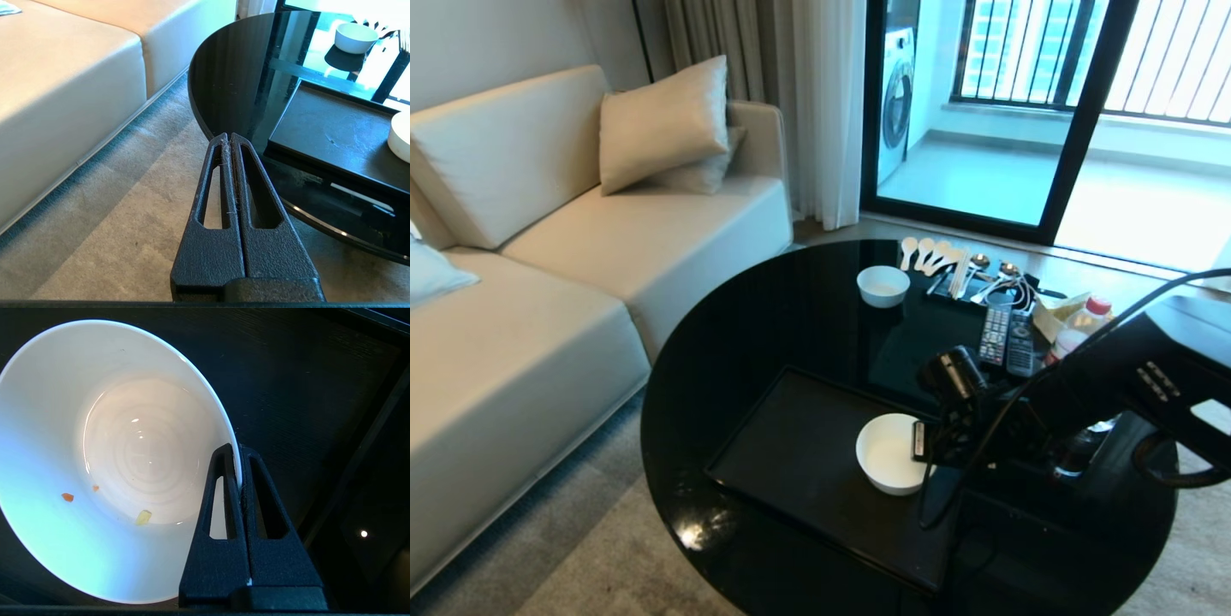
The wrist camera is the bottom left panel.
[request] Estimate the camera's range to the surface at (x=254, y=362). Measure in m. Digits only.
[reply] 0.150
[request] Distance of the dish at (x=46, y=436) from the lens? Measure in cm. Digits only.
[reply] 15.1
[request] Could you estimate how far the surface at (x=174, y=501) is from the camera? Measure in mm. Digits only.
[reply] 169
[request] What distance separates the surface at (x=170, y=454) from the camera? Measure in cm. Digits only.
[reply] 16.4
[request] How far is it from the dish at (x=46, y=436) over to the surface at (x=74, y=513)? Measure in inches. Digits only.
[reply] 1.8
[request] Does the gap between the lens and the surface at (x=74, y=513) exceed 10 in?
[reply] no
